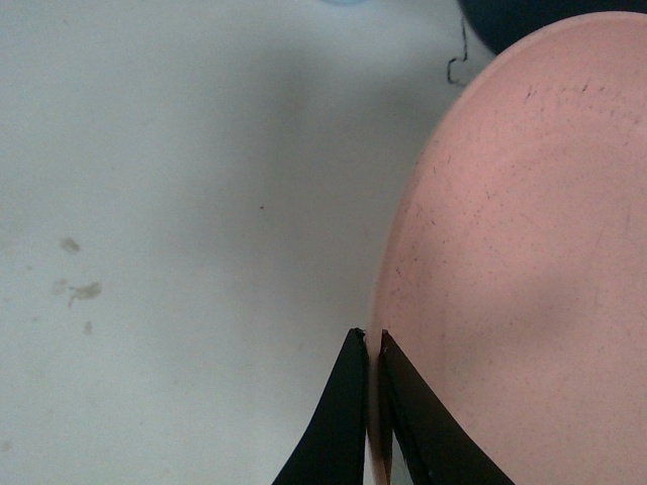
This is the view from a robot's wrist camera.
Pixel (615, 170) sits 158 mm from the camera.
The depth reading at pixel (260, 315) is 241 mm.
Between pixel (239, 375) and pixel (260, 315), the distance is 36 mm.
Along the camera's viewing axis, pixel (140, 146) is 260 mm out.
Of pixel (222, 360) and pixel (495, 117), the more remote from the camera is pixel (222, 360).
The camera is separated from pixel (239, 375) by 233 mm.
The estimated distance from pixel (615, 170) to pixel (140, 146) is 258 mm.
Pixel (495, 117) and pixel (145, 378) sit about 221 mm from each other.
